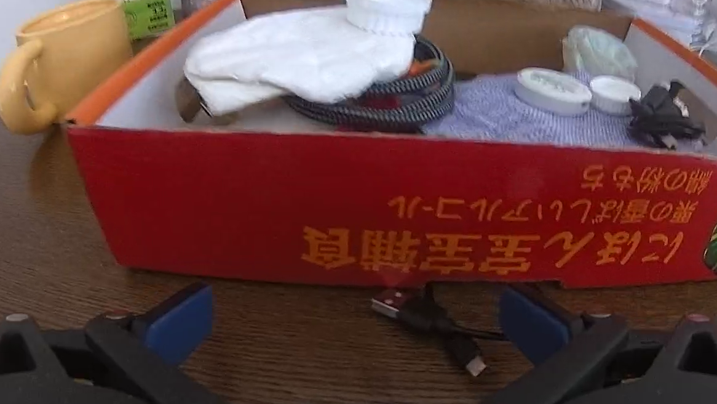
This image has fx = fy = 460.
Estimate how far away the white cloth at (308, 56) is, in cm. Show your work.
True size ≈ 10.1 cm
Edges: (184, 70), (413, 46)
Apparent size = √((413 − 184)² + (70 − 46)²) = 230 px
Distance from the camera = focal length × true size / apparent size = 460 × 10.1 / 230 = 20.2 cm
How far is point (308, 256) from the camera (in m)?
0.165
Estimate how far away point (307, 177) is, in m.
0.142
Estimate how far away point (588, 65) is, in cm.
28.6
